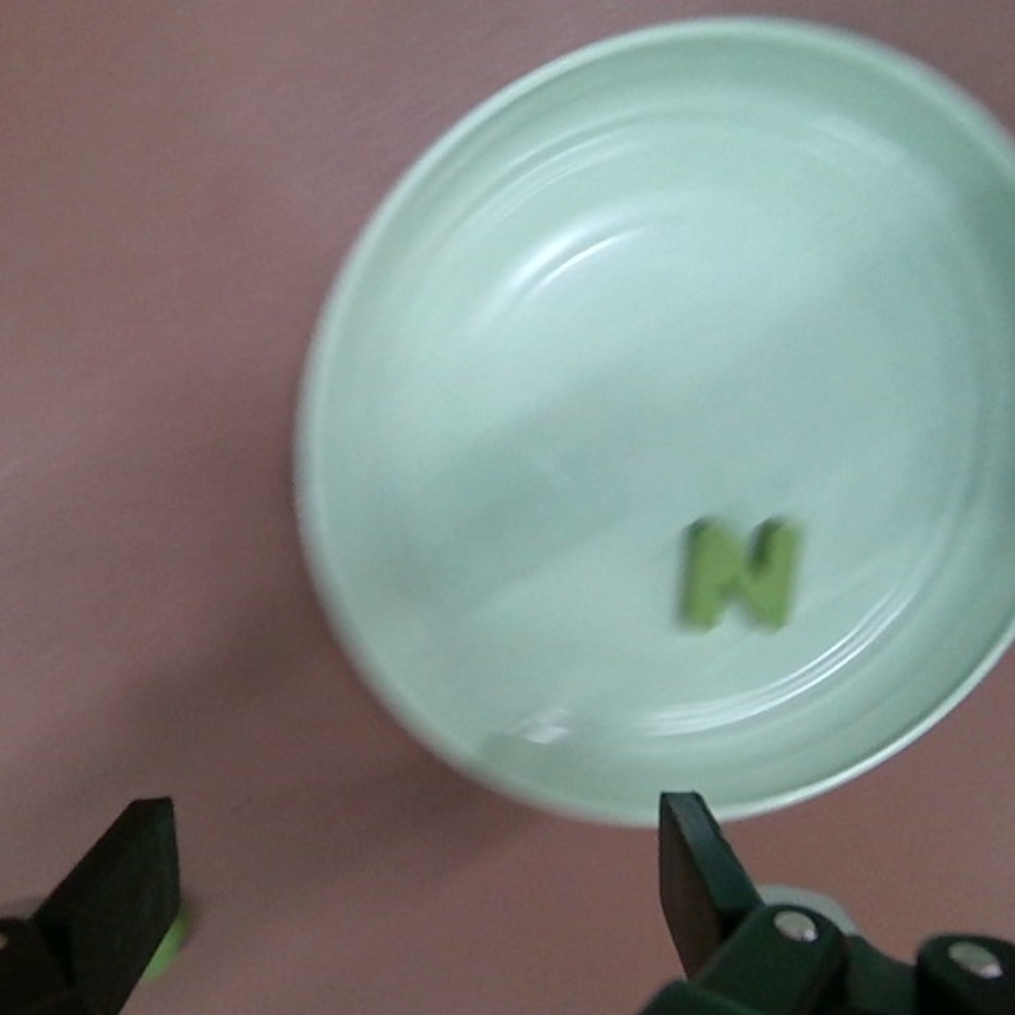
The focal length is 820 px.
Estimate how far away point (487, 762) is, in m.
0.21
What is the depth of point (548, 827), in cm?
25.1
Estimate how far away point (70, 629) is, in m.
0.23
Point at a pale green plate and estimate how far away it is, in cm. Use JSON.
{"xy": [426, 275], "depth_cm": 20.4}
